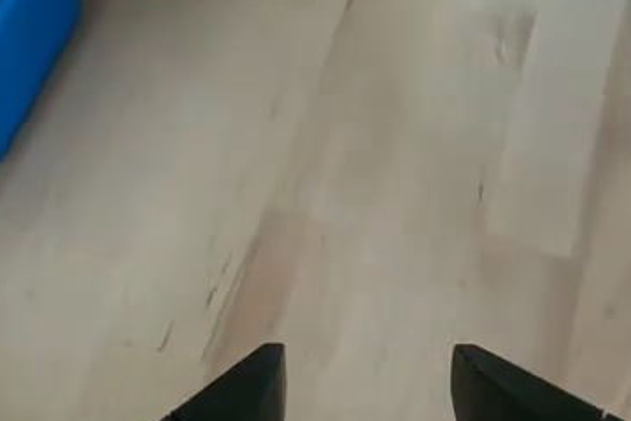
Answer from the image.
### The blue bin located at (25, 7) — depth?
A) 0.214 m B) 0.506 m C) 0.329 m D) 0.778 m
A

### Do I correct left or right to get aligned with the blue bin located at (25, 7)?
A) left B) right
A

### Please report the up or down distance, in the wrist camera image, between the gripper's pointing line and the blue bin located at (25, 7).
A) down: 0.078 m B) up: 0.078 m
B

